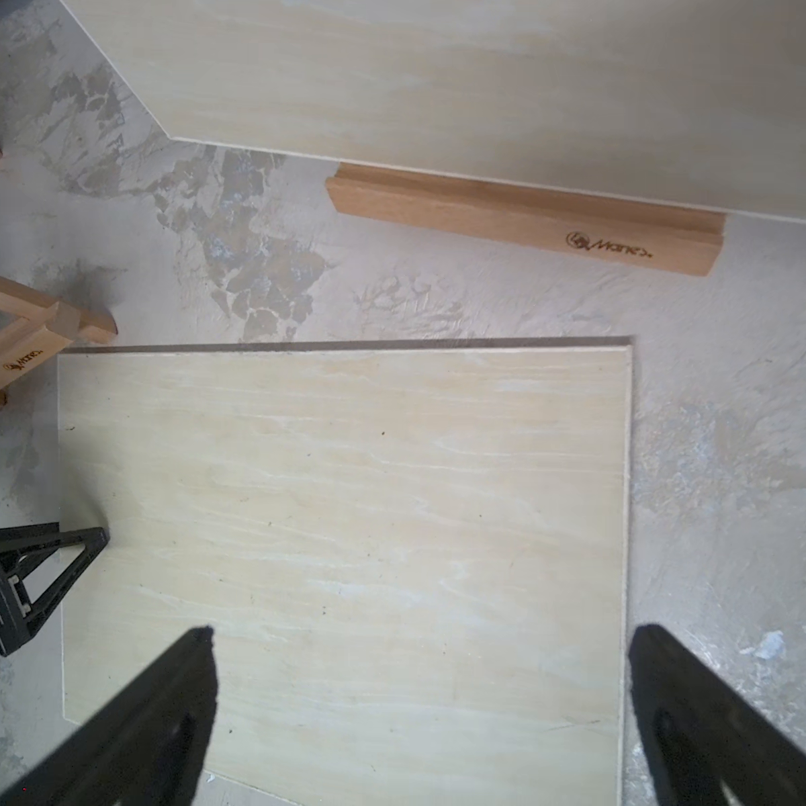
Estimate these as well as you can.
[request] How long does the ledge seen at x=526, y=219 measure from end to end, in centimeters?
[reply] about 19.0 centimeters
